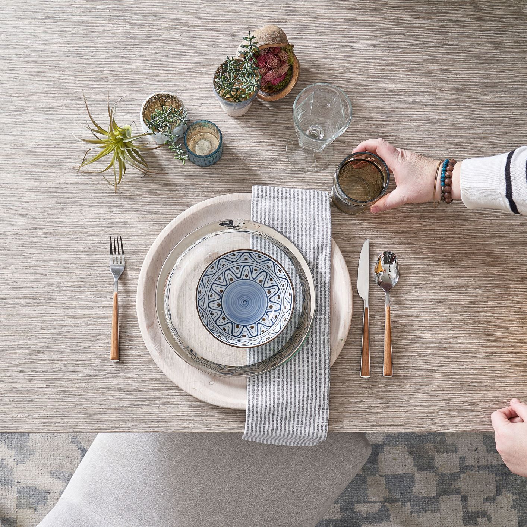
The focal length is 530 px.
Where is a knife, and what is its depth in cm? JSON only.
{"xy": [365, 297], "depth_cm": 91.0}
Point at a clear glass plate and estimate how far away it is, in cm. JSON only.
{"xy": [185, 298], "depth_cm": 86.3}
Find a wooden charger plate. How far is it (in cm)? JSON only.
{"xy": [151, 324], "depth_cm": 89.1}
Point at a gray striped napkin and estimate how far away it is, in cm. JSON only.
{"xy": [309, 369], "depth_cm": 87.8}
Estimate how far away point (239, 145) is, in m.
0.967
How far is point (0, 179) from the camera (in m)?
0.943
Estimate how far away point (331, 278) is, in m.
0.908
